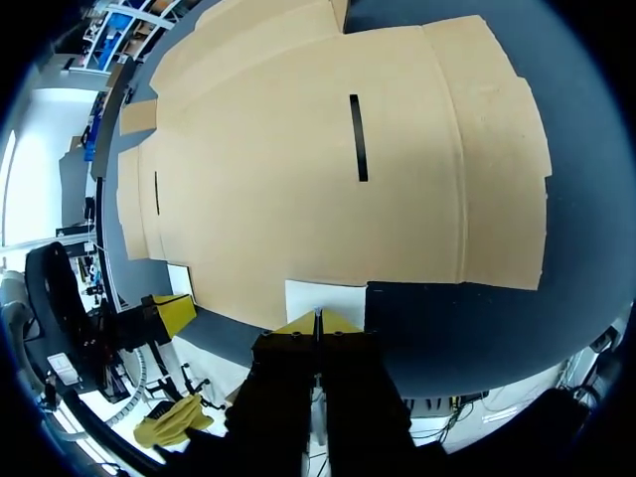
How far into the scene is the spot at pixel <217, 98>, counting from the camera, in cm?
12.7
How far apart are the spot at pixel <434, 118> and the spot at pixel <217, 98> in real space, point to point, in cm?
15.7
how far is it the spot at pixel <488, 205> to the spot at pixel <412, 365>
[cm]
8.7
How far into the scene is the spot at pixel <434, 118>, counting from the camera, in cm?
7.3
What's the range from the camera to the spot at pixel <249, 270>, in cm?
12.2
What's the distance to the spot at pixel <488, 205> from the camera position, in cm?
6.9
How far does the spot at pixel <407, 320> lie from the point of view of this shot, in cm?
8.9
Compute the depth of the spot at pixel <428, 114> in camera coordinates. [cm]
7.4
